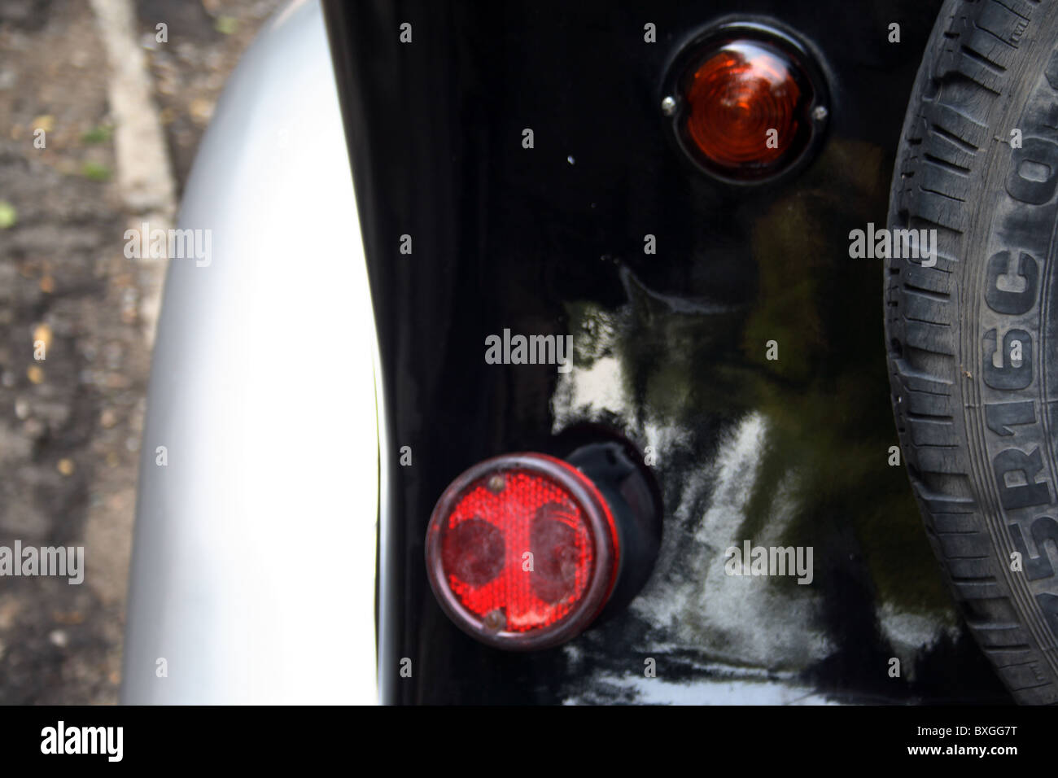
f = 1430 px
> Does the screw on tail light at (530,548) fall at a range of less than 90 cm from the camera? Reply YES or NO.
YES
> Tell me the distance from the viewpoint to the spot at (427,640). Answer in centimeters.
Its depth is about 64.4 cm.
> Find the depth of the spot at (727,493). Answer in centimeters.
It's 62.8 cm away.
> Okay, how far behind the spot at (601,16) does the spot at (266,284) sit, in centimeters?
Depth difference is 9.2 cm.
